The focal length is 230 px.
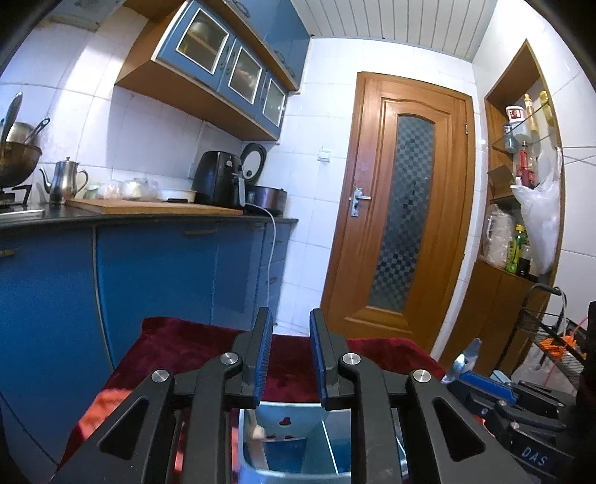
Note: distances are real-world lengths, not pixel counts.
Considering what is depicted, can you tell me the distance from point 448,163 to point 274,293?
1434 millimetres

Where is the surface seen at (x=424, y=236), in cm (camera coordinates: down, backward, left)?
(-11.0, -125.0, -81.2)

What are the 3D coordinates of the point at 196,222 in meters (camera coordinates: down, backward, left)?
(-0.102, -0.676, 0.305)

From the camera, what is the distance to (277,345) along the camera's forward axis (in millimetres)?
403

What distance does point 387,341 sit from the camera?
467 mm

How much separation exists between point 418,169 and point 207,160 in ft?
3.998

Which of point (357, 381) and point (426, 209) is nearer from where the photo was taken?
point (357, 381)

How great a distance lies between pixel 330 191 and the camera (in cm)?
142.0

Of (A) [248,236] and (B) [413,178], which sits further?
(B) [413,178]

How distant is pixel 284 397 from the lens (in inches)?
10.80

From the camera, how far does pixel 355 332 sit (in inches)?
56.46

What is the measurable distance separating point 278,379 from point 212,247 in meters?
0.589

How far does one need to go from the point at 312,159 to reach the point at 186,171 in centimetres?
80.2

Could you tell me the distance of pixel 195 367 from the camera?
0.293 metres

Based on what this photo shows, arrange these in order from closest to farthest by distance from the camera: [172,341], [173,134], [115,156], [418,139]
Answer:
[172,341], [115,156], [173,134], [418,139]

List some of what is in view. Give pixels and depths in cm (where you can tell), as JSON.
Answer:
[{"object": "wire rack", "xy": [551, 335]}, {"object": "holder", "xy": [294, 447], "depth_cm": 15.2}, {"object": "wooden door", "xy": [402, 209], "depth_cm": 127.4}]

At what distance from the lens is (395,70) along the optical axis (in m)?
1.126

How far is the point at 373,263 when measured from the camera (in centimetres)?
136.9
